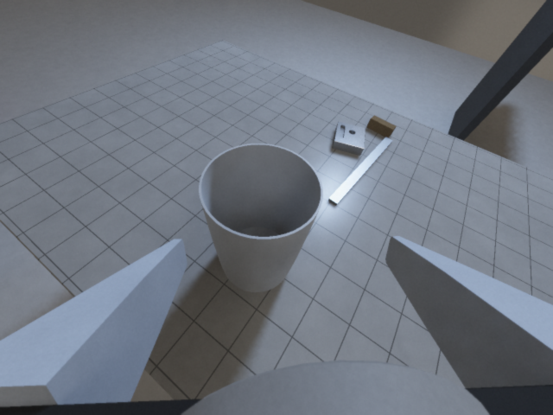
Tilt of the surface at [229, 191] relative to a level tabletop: 89 deg
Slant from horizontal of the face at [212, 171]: 89 deg
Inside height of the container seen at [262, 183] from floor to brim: 156 millimeters
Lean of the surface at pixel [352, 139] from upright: 90 deg
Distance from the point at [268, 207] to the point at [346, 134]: 284 millimeters
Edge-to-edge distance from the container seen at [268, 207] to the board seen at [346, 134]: 240 millimeters
